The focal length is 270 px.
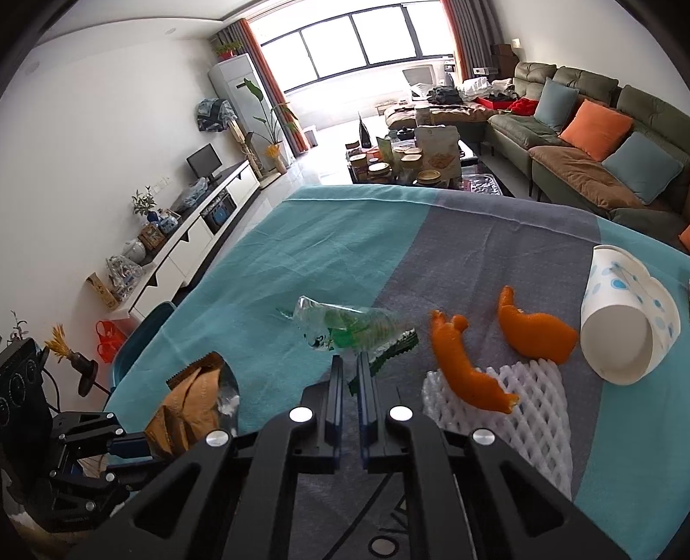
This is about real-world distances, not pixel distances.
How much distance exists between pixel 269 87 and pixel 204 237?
2.248m

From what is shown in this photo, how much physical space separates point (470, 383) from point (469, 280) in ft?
0.303

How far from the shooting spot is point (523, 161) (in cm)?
122.3

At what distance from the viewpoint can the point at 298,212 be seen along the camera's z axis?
31.3cm

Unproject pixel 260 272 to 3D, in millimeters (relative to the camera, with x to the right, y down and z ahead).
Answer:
(-83, -8, 253)

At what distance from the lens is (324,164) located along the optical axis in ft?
8.913

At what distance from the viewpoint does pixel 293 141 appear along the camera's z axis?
315.4cm

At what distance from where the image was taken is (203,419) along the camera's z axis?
5.01 inches

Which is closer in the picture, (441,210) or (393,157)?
(441,210)

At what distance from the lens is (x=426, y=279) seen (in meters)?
0.186

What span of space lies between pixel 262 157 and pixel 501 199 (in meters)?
3.201

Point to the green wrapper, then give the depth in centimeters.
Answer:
[395,347], 13.8 centimeters

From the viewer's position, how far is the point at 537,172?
3.565 feet

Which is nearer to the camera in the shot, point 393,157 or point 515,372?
point 515,372

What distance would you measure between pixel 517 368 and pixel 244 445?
13.2 cm

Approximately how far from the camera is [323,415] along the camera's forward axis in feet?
0.270

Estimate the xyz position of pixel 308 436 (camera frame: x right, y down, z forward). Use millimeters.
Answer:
(-12, 49, 74)

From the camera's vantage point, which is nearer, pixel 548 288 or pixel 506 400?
pixel 506 400
